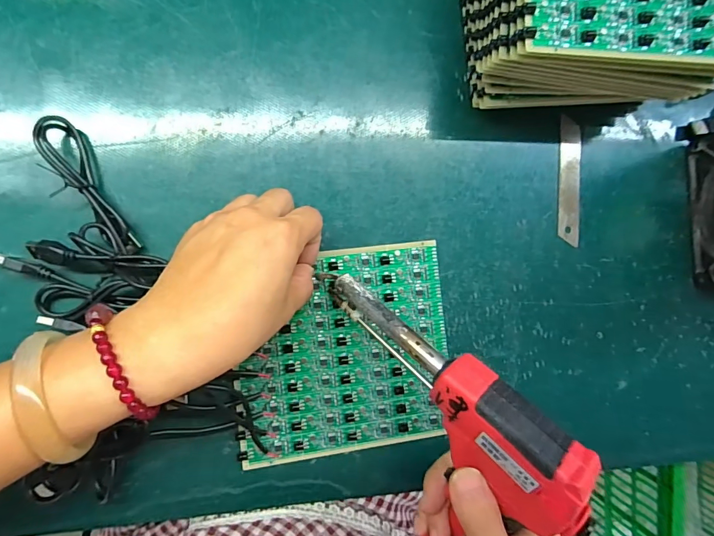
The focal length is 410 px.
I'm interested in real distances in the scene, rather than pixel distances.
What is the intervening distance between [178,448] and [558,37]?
0.350m

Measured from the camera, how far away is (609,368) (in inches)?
13.11

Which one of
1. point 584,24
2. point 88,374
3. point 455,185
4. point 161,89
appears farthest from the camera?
point 455,185

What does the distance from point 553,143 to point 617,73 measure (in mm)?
63

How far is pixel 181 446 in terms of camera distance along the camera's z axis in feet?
0.889

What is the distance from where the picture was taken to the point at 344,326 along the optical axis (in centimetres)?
29.1

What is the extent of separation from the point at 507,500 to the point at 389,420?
99mm

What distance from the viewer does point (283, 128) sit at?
28.7 centimetres

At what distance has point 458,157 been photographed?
31.3 centimetres

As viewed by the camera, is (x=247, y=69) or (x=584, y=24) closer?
(x=584, y=24)

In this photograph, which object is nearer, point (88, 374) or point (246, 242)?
point (88, 374)

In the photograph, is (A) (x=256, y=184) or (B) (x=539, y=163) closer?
(A) (x=256, y=184)

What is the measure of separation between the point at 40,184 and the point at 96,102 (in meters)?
0.065

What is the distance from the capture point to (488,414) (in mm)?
203

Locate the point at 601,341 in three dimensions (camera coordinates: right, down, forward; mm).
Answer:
(193, 58, 331)

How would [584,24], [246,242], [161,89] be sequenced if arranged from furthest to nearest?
1. [161,89]
2. [584,24]
3. [246,242]

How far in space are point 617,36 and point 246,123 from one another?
9.28 inches

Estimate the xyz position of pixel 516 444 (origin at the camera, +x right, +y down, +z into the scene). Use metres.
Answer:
(0.075, 0.084, 0.197)

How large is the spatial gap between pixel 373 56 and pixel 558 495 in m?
0.291

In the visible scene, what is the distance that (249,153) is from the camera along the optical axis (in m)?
0.282

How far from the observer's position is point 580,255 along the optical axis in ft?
1.080

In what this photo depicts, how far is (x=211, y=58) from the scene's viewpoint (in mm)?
277

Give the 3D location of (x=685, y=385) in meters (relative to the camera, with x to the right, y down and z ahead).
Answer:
(0.267, 0.096, 0.345)
